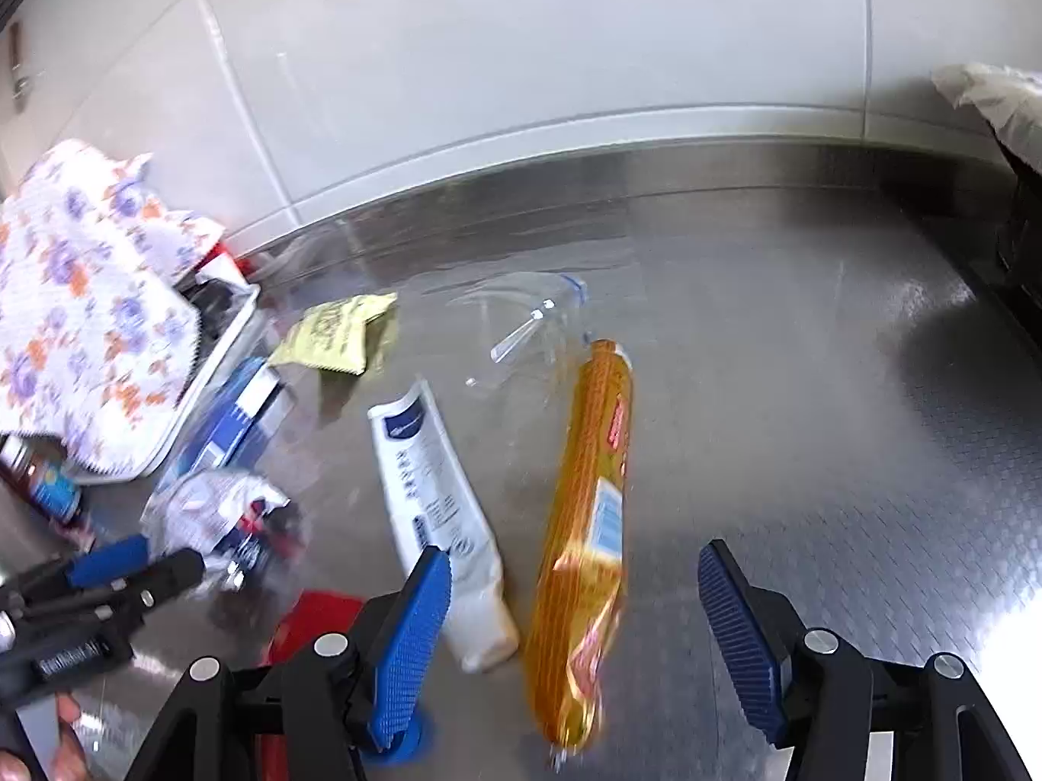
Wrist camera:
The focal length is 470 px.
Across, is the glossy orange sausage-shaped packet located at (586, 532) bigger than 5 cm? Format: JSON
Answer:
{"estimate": false}
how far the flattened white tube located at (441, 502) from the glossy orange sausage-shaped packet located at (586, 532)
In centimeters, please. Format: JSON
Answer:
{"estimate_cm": 7.8}
